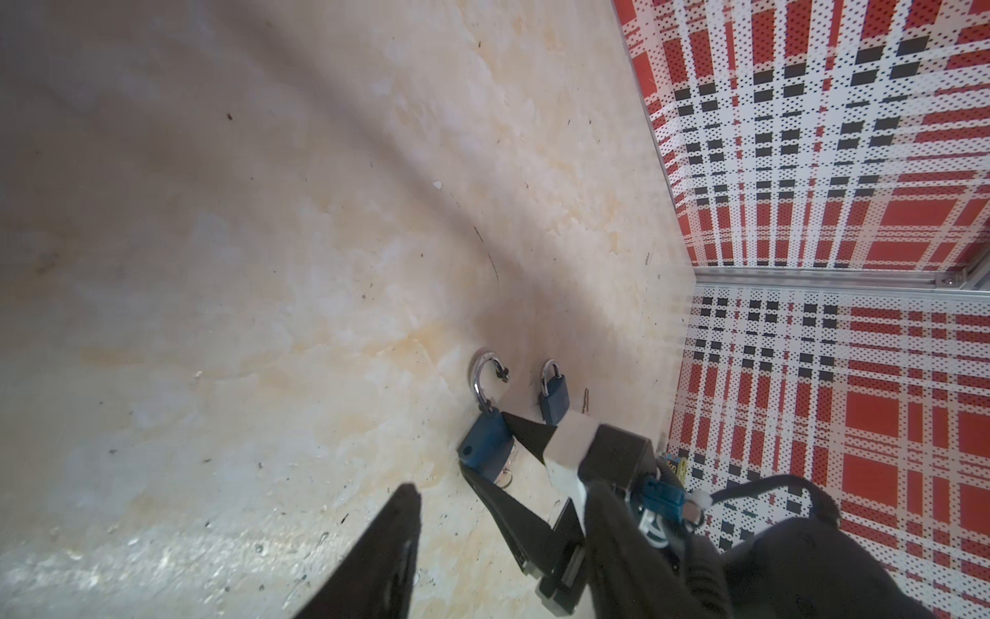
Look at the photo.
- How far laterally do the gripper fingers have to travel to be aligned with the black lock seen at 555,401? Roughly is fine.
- It's 6 centimetres right.
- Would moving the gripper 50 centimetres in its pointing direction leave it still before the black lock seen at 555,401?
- no
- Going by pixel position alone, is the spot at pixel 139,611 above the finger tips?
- No.
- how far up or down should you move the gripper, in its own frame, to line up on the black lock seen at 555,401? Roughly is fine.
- Move the gripper 14 centimetres down.
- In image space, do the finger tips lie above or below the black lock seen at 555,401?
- In the picture, the finger tips are below the black lock seen at 555,401.
